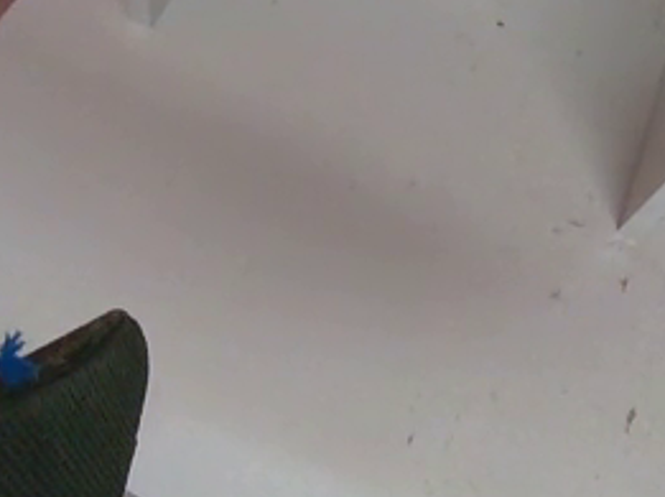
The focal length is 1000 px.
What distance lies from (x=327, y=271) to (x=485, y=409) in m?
0.089

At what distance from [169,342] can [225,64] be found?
0.134 meters

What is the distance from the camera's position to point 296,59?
47.2 centimetres

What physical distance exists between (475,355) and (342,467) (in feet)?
0.243

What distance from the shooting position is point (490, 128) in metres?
0.472

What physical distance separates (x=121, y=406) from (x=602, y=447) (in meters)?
0.316

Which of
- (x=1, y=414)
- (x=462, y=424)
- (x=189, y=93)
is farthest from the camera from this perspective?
(x=189, y=93)

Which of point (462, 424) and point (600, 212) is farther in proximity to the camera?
point (600, 212)

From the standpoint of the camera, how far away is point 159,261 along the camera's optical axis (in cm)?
42.7

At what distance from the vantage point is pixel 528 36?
1.625 ft

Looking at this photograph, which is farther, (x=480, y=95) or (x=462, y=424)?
(x=480, y=95)

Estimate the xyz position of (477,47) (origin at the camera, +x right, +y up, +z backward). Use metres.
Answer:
(0.072, 0.100, -0.489)

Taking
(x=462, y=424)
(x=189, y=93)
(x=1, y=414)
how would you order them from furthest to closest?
(x=189, y=93)
(x=462, y=424)
(x=1, y=414)

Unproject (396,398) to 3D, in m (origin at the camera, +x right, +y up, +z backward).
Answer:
(0.027, -0.062, -0.416)

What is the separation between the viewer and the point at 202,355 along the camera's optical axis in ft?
1.359

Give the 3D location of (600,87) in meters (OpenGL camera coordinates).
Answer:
(0.135, 0.081, -0.489)

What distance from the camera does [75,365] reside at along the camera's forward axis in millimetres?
130

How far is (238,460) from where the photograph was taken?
40.0 cm

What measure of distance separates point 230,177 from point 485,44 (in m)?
0.145

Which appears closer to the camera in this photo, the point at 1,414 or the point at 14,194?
the point at 1,414

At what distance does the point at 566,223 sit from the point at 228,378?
16.9 cm

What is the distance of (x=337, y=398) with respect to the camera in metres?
0.413

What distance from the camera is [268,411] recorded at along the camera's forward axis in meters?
0.408
